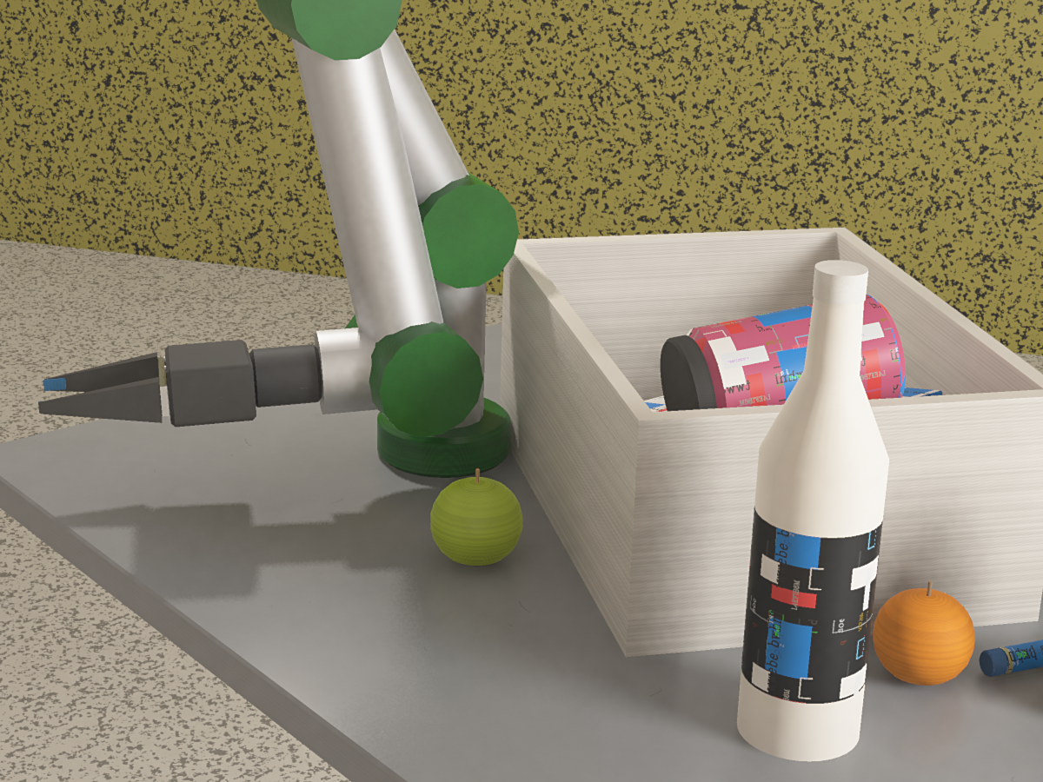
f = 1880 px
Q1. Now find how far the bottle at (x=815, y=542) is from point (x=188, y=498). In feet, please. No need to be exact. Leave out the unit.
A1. 2

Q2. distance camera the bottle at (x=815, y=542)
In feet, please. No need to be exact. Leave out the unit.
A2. 4

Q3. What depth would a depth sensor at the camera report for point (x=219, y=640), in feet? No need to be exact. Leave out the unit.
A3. 4

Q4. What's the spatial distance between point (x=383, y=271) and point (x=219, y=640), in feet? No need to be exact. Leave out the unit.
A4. 1

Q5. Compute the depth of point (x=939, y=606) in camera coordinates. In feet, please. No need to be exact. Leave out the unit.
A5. 4

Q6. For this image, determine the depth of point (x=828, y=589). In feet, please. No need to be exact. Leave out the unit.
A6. 4

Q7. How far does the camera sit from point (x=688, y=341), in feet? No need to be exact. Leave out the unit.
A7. 4

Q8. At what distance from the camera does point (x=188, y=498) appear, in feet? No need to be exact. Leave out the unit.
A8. 5

